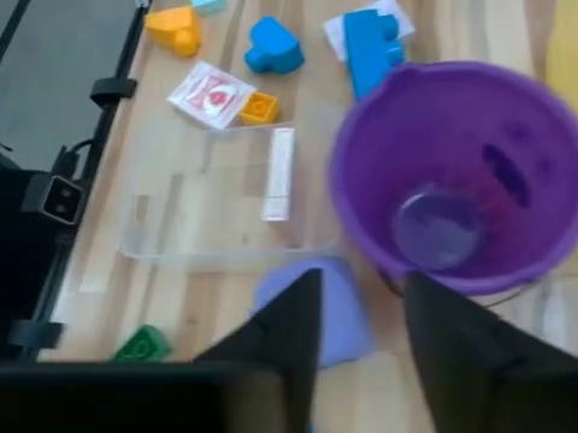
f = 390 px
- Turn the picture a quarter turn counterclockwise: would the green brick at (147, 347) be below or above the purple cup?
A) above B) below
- B
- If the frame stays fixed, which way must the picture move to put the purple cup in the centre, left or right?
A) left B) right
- A
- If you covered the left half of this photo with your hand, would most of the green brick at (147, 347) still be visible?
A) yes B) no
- B
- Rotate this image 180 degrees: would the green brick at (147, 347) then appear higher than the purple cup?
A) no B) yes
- B
